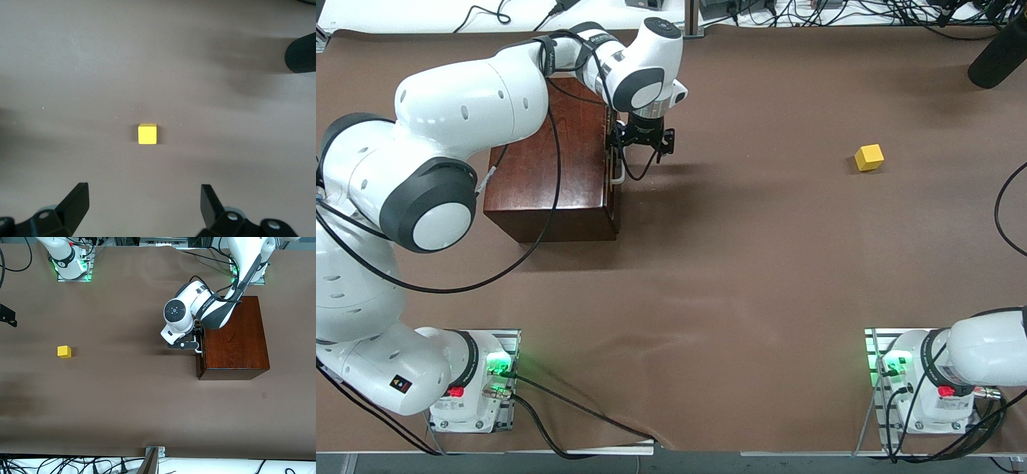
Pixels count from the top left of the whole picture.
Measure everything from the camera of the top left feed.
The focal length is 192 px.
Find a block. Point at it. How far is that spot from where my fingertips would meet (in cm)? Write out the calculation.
Where the fingertips would meet: pixel (146, 189), depth ≈ 16.4 cm
Block: pixel (147, 133), depth ≈ 52.2 cm
Ahead = object depth − fingertip depth = 52.2 − 16.4 = 35.8 cm
Right of the fingertips ≈ -2.3 cm
Down from the fingertips ≈ -2.0 cm
Distance = √(ahead² + right² + down²) = √(35.8² + (-2.3)² + (-2.0)²) = 35.9 cm
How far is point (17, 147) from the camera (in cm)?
58.9
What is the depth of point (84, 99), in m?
0.560
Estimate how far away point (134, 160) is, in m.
0.591
